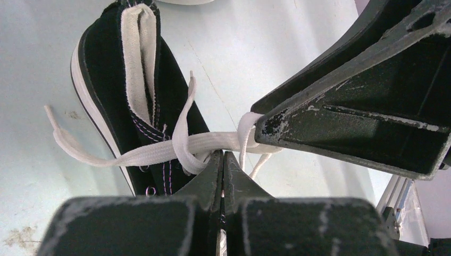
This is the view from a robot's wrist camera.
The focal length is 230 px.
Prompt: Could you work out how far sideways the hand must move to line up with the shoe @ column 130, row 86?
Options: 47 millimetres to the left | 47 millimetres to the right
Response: 47 millimetres to the left

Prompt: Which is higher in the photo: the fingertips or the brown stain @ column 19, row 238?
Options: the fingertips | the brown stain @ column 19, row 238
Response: the fingertips

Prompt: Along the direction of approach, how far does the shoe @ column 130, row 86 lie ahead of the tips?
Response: 9 millimetres.

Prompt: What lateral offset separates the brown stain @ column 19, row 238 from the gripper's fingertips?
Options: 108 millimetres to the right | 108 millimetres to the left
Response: 108 millimetres to the left

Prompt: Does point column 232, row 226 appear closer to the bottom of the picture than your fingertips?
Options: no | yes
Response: yes

